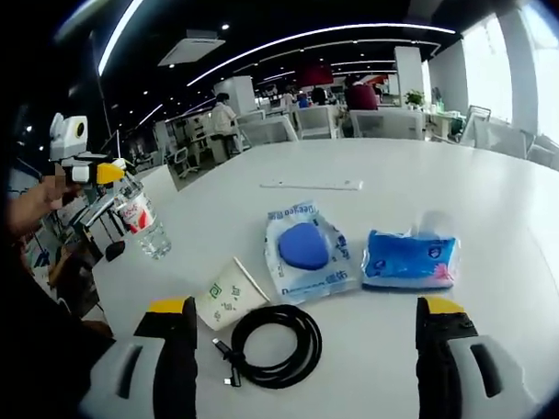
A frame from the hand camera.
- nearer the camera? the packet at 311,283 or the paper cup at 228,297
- I'd say the paper cup.
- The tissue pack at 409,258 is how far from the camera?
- Maybe 21.5 cm.
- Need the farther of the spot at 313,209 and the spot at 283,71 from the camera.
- The spot at 283,71, it's more distant.
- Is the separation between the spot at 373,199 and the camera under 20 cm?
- no
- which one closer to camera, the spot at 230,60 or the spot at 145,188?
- I'd say the spot at 145,188.
